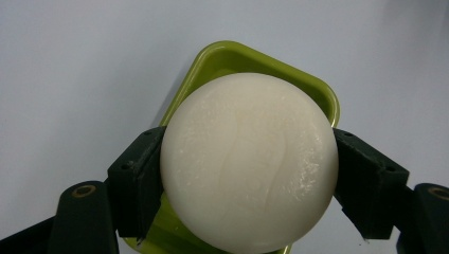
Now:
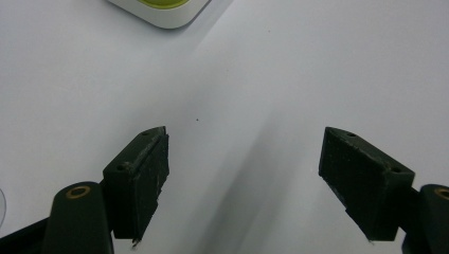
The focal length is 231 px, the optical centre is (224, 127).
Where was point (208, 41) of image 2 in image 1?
out of view
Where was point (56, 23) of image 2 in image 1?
out of view
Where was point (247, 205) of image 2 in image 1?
out of view
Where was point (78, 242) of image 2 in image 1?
on the gripper
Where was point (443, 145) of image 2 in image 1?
out of view
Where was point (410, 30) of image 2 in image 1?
out of view
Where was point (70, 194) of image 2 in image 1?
on the gripper
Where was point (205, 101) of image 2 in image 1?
out of view
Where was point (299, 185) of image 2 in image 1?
out of view
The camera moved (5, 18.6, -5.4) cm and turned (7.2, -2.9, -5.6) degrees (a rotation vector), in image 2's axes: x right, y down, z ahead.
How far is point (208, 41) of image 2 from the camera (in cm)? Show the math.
Match in image 1: out of view, so can't triangulate
Depth by eye ≈ 18.8 cm
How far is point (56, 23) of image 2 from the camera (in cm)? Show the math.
Match in image 1: out of view, so can't triangulate
Depth by eye ≈ 18.9 cm
